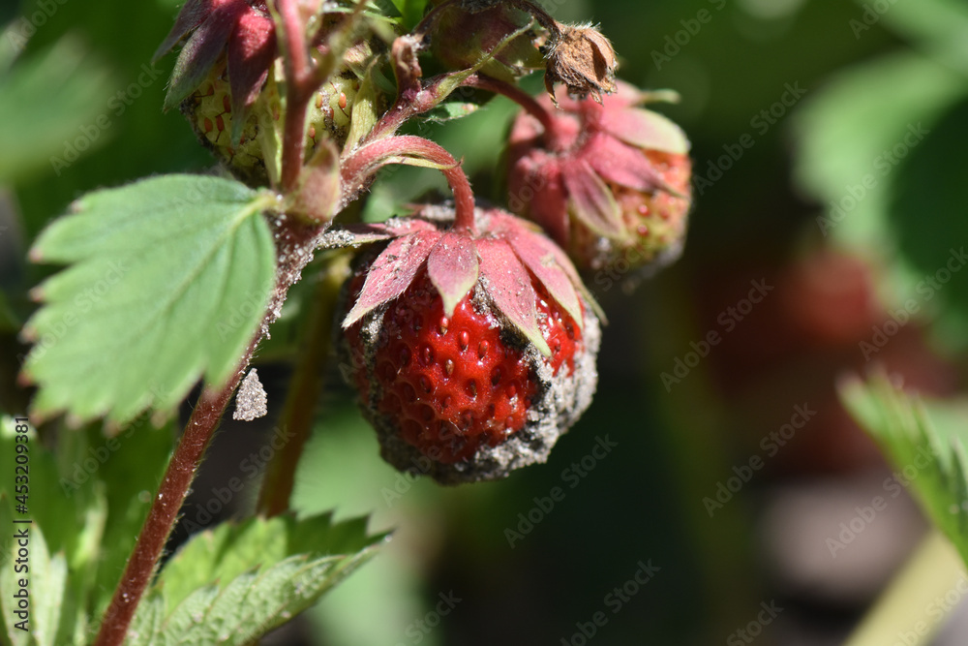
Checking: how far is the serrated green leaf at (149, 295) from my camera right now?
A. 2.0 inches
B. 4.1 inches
B.
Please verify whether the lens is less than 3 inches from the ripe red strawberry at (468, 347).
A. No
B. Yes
A.
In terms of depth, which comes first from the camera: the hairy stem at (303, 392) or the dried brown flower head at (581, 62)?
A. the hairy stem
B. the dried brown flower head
B.
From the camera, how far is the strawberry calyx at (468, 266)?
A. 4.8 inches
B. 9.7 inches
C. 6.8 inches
A.
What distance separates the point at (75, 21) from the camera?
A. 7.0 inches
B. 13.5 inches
A.
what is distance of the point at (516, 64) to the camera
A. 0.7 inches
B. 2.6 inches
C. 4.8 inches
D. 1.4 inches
C.
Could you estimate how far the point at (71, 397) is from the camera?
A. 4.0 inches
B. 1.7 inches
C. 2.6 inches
A.
